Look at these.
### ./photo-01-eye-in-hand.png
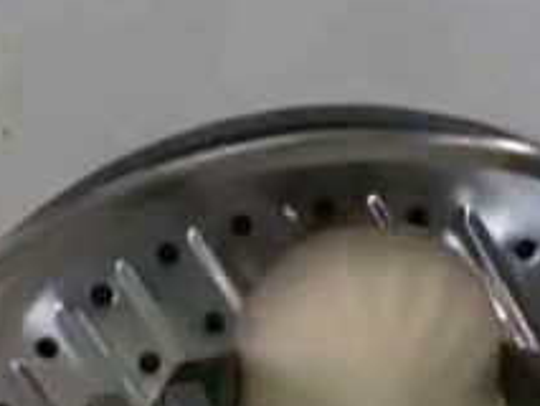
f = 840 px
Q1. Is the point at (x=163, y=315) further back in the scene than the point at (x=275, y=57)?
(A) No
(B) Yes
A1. A

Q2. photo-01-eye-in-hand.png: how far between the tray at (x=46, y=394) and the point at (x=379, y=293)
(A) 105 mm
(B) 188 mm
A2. A

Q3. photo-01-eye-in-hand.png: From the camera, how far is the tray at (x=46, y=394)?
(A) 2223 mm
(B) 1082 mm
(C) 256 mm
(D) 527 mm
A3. C

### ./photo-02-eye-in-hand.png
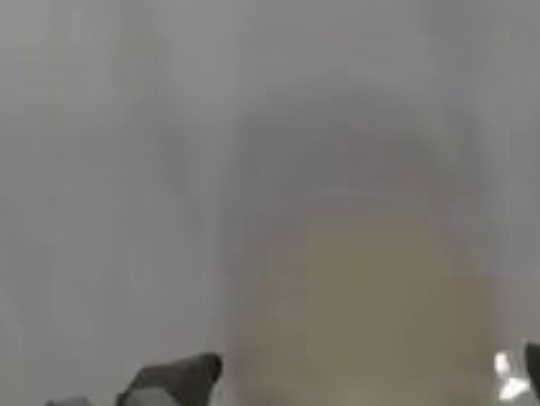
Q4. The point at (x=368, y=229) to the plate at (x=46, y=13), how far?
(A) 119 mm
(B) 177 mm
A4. A

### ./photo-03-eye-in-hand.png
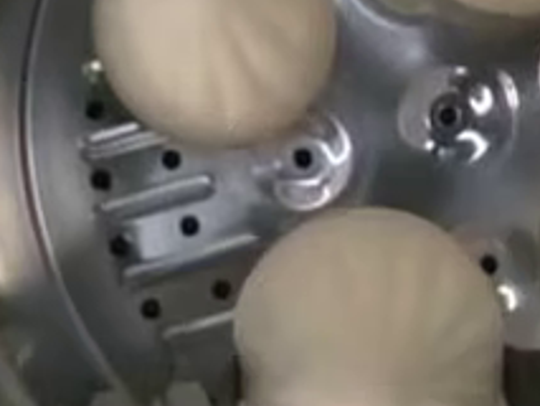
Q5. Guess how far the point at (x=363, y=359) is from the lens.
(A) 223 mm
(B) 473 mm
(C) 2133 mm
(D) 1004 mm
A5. A

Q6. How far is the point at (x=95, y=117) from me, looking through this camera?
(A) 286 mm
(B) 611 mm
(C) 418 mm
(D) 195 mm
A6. A

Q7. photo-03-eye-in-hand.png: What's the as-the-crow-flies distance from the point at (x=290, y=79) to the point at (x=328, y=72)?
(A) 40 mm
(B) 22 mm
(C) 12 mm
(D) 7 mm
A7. B

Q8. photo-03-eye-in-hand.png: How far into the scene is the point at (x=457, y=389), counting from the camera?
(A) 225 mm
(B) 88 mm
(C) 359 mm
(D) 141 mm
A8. A

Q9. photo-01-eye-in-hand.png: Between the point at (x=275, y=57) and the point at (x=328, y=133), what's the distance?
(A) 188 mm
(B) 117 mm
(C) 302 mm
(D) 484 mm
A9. A

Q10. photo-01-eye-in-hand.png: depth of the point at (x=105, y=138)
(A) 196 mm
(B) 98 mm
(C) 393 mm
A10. C

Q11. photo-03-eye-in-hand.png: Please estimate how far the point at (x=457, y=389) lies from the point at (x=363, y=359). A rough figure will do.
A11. 28 mm.

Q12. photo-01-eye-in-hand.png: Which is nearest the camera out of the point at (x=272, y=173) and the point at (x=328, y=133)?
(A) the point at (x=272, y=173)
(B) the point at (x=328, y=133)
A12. B

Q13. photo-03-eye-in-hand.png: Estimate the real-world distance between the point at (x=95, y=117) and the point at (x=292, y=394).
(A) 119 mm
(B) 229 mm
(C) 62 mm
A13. A

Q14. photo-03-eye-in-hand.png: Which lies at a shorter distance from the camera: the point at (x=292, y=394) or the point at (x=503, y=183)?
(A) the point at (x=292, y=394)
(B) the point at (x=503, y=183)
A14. A

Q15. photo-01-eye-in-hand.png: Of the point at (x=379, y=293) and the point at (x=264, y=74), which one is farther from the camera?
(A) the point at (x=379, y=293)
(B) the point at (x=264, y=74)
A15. B

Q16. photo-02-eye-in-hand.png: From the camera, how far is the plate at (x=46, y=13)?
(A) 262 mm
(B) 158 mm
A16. A

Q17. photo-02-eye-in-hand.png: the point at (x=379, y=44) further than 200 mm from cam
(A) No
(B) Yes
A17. B

